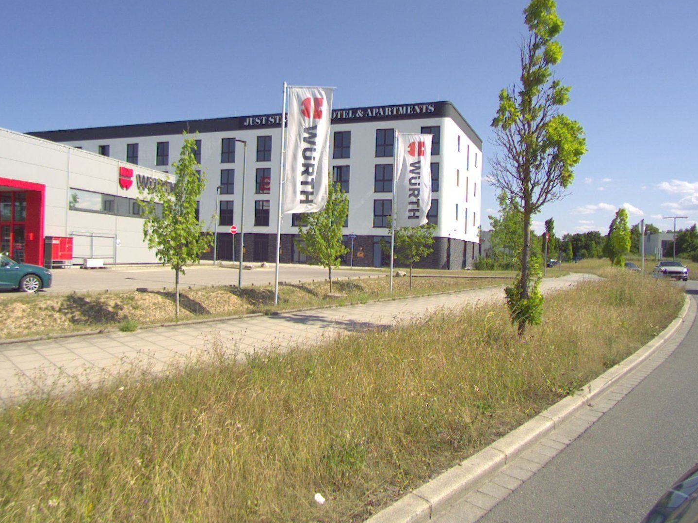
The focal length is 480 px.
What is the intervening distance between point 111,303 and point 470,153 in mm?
43900

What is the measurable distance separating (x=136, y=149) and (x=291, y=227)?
21.1 meters

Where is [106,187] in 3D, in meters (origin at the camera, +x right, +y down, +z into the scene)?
(-15.09, -4.43, 28.48)

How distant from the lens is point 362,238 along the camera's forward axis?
45.3m

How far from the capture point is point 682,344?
8758mm

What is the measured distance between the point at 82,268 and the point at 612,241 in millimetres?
53283

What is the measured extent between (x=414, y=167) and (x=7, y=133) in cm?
1965

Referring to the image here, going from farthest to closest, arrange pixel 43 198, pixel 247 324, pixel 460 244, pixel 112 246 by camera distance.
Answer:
pixel 460 244, pixel 112 246, pixel 43 198, pixel 247 324

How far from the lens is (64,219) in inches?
1005

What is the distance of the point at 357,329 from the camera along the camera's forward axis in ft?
27.5

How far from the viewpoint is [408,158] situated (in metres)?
20.8

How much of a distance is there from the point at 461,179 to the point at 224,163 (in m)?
23.8

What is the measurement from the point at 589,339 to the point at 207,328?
5.61 metres

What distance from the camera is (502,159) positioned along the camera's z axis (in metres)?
8.10

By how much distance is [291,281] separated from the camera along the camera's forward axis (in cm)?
2315

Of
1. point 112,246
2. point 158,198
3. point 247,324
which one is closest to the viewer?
point 247,324

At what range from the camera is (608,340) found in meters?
7.30

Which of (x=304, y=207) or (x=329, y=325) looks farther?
(x=304, y=207)

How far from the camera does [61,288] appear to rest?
53.8 ft

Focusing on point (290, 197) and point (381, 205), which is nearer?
point (290, 197)

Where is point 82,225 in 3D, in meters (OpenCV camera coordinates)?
(-15.66, -2.02, 26.81)

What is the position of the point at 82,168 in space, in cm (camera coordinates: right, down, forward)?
(-1556, -521, 2662)

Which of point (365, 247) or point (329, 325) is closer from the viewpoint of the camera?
point (329, 325)
